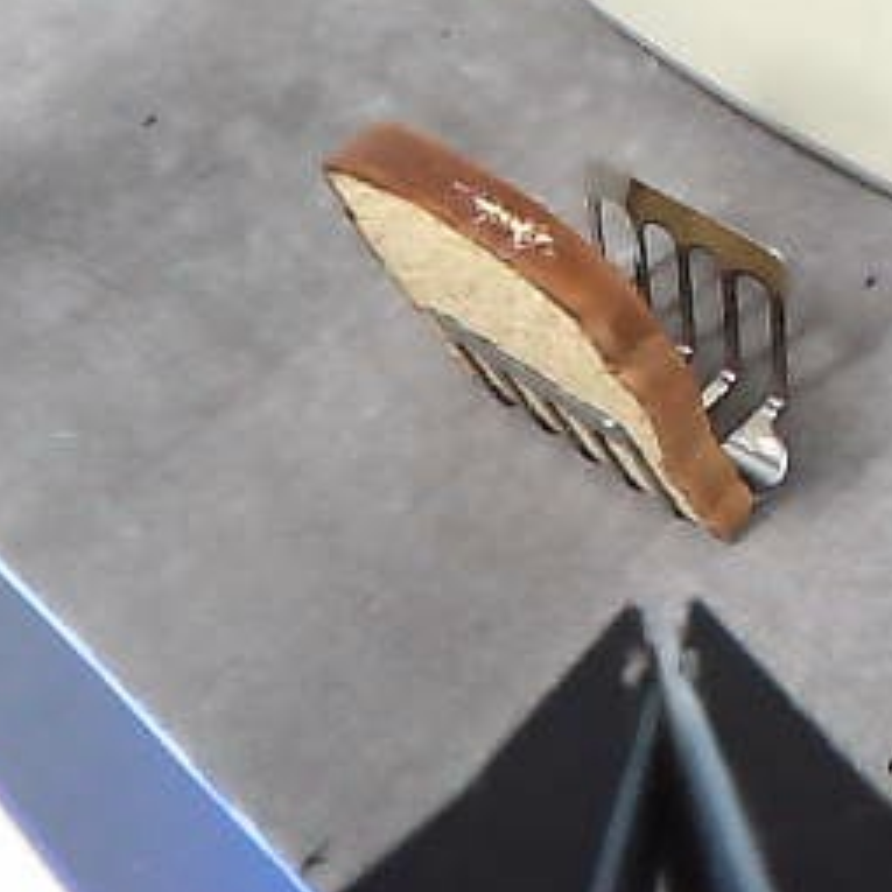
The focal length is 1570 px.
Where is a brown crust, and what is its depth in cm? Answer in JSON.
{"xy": [393, 155], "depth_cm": 38.3}
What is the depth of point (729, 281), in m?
0.474
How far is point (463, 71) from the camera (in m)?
0.611
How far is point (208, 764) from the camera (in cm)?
45.9
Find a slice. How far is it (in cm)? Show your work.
Pixel: (477, 257)
Edges: (344, 151), (715, 438)
Apparent size = sqrt((715 - 344)**2 + (438 - 151)**2) = 469 px
Physical size ~ 12.0 cm
Depth = focal length * physical size / apparent size = 1570 * 12.0 / 469 = 40.2 cm
